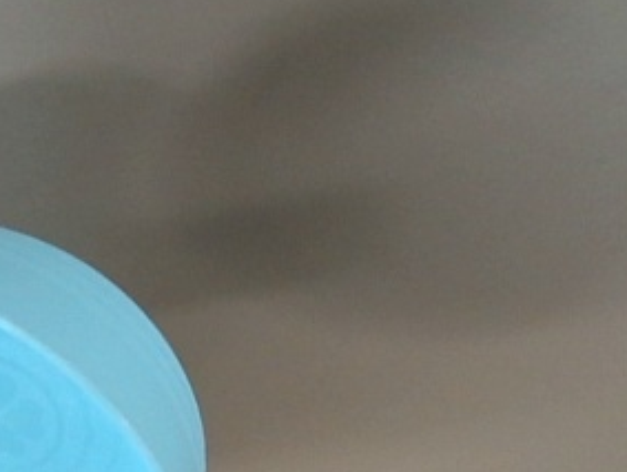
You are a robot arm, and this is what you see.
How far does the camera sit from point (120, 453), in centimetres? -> 19.5 cm
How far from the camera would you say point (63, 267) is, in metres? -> 0.163 m
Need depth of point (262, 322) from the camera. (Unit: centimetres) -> 30.6 cm
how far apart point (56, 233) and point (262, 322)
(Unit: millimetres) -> 79 mm
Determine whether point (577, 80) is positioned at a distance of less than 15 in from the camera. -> yep
